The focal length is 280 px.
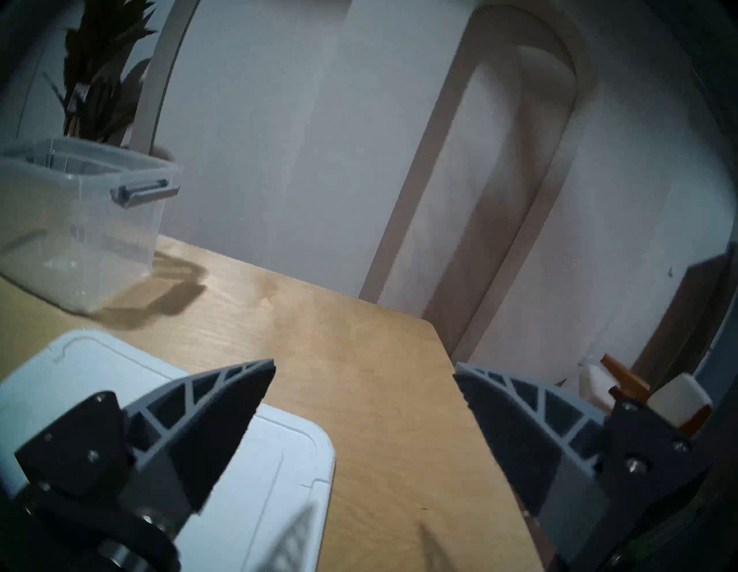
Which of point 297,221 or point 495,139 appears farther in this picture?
point 495,139

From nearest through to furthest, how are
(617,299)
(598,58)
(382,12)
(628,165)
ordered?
(382,12)
(598,58)
(628,165)
(617,299)

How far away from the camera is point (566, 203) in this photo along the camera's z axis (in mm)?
1431

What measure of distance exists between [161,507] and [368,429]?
267 millimetres

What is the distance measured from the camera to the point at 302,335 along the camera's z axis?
0.400m

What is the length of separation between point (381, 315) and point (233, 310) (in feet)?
0.895

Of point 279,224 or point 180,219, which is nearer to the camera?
point 279,224

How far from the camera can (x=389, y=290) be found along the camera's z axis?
68.67 inches

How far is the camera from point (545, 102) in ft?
4.571

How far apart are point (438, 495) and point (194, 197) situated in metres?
1.683

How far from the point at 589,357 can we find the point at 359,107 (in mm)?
2296

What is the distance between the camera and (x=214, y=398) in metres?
0.073

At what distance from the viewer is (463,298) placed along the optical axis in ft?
5.932

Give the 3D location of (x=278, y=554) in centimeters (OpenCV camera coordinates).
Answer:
(-5.6, 17.5, 14.9)

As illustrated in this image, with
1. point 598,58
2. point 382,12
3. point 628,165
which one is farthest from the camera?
point 628,165

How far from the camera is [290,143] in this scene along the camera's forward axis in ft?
4.476

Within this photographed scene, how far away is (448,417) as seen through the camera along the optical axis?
35.0 centimetres

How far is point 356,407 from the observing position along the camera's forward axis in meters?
0.313

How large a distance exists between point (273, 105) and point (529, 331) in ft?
6.443

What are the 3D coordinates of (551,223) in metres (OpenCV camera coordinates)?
(1.043, -0.339, 1.466)

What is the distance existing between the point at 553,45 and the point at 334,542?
2.203 m

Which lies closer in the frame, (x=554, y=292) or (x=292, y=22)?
(x=292, y=22)

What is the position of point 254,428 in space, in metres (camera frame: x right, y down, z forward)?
(-0.096, 0.126, 0.231)
